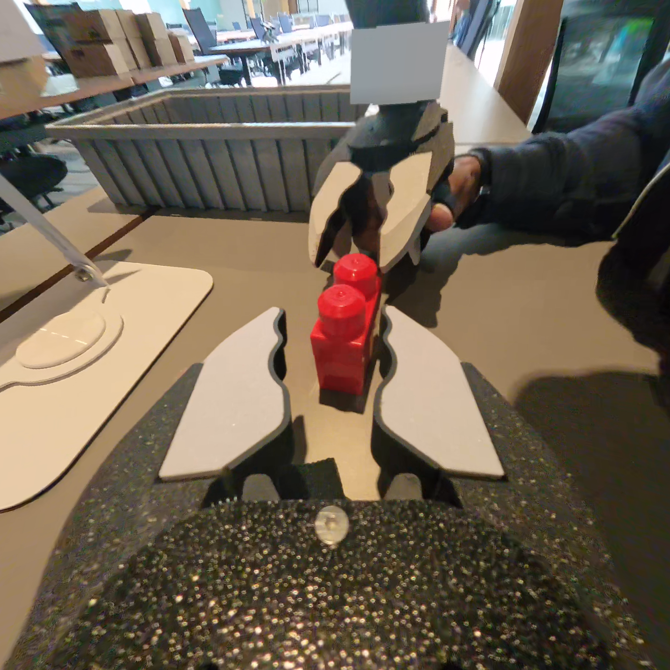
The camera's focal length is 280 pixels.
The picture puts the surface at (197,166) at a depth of fourteen inches.
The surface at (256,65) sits one hundred forty-five inches from the camera.
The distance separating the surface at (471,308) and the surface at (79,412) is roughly twelve inches.
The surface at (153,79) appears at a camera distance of sixty-eight inches.
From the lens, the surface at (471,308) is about ten inches away.
